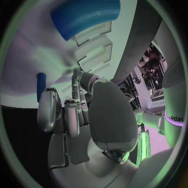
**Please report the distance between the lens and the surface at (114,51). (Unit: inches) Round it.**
~5 inches.

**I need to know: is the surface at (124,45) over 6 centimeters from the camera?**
Yes.

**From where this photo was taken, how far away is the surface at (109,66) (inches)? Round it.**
~7 inches.

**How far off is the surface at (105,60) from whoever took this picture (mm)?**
~110 millimeters.

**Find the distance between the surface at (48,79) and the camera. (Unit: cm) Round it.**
~9 centimeters.

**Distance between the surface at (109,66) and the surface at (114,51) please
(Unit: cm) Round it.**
~5 centimeters.

